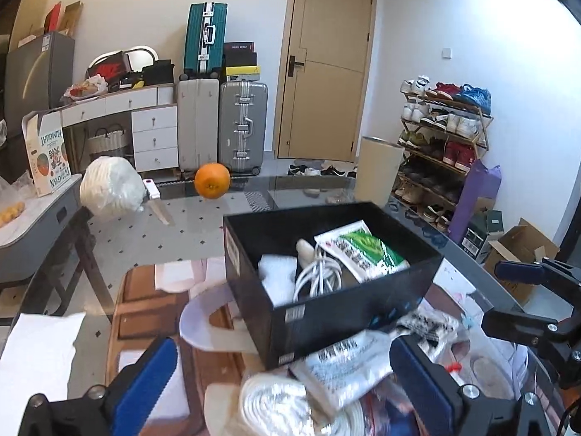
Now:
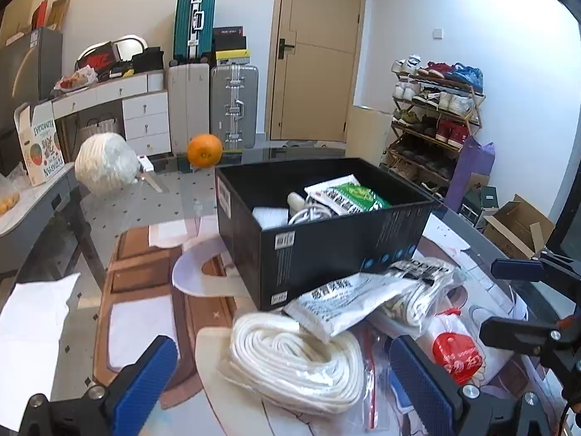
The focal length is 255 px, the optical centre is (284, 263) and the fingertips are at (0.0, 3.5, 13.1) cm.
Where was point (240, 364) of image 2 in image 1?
[248, 425]
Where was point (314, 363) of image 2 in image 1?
[318, 426]
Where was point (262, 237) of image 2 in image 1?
[273, 311]
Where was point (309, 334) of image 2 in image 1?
[315, 401]
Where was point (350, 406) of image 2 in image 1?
out of view
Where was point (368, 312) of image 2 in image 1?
[372, 384]
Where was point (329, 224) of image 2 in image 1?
[338, 295]
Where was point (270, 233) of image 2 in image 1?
[281, 309]
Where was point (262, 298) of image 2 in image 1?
[269, 359]
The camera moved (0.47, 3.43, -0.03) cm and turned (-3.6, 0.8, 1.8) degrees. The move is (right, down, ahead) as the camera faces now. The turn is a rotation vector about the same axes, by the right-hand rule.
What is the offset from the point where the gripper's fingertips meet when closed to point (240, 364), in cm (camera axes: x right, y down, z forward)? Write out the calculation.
Match in image 1: (248, 425)
Lens distortion: too large to triangulate
Depth by eye ≈ 13.8 cm
Right of the camera ≈ -2.6 cm
Down from the camera ≈ 5.9 cm
From the fingertips = (right, down, depth) − fingertips = (-2.6, 5.9, 13.8) − (0.0, 3.5, 13.1) = (-2.6, 2.4, 0.7) cm
Is that point where the fingertips would close? no
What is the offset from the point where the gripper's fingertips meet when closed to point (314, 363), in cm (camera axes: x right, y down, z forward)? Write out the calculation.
Match in image 1: (318, 426)
Lens distortion: too large to triangulate
Depth by eye ≈ 14.1 cm
Right of the camera ≈ 1.8 cm
Down from the camera ≈ 5.9 cm
From the fingertips = (right, down, depth) − fingertips = (1.8, 5.9, 14.1) − (0.0, 3.5, 13.1) = (1.8, 2.4, 1.0) cm
Is that point where the fingertips would close? no
